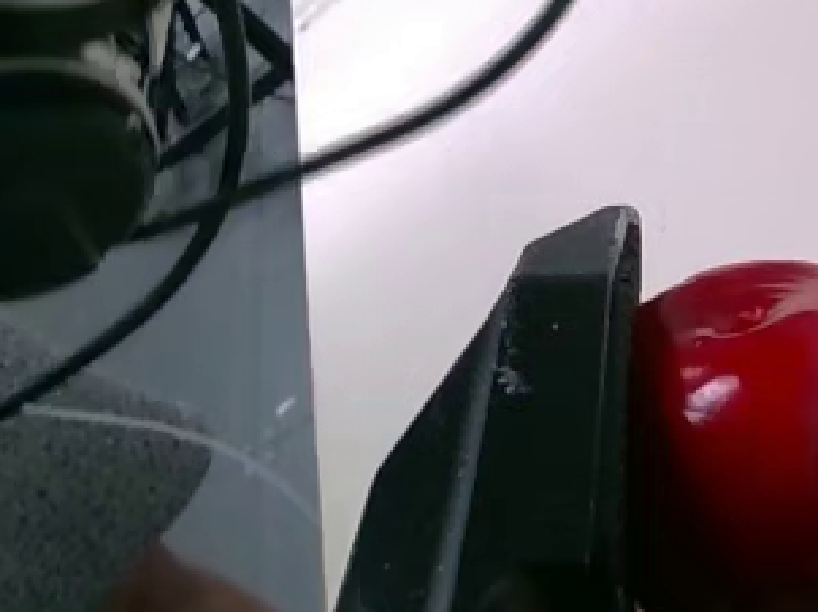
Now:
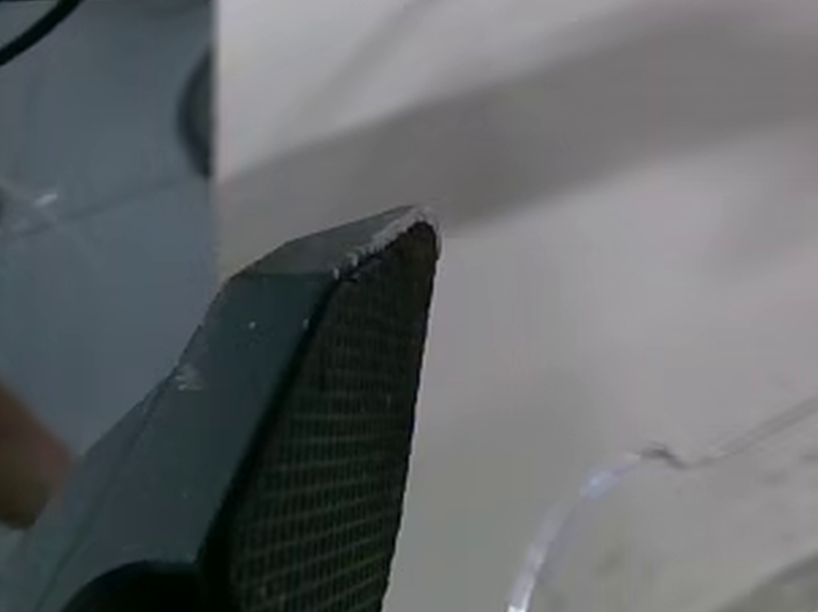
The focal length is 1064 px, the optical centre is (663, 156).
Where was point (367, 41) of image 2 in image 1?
[451, 220]
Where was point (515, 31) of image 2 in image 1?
[583, 178]
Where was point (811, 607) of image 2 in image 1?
out of view
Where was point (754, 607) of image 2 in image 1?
out of view
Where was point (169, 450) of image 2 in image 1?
on the gripper
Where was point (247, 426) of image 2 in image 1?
on the gripper
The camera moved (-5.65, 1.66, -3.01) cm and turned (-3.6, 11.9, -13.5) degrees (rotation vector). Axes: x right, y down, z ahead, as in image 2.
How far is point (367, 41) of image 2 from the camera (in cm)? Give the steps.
Match in image 1: (451, 220)
Lens distortion: small
With the camera's turn undone = (451, 220) rotated by (3.6, -11.9, 13.5) degrees = (208, 74)
Disparity in x = 208 - 367 = -159 px
Pixels from centre = 208 - 663 = -455 px
Depth = (focal length * move right - pixels from centre * move ahead) / disparity = (1064 * (-5.65) - (-455) * (-3.01)) / (-159) = (-6011.6 - 1369.55) / (-159) = -7381.15 / (-159) = 46.4 cm
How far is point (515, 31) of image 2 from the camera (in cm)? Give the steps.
Match in image 1: (583, 178)
Lens distortion: small
With the camera's turn undone = (583, 178) rotated by (3.6, -11.9, 13.5) degrees = (361, 64)
Disparity in x = 361 - 515 = -154 px
Pixels from centre = 361 - 663 = -302 px
Depth = (focal length * move right - pixels from centre * move ahead) / disparity = (1064 * (-5.65) - (-302) * (-3.01)) / (-154) = (-6011.6 - 909.02) / (-154) = -6920.62 / (-154) = 44.9 cm
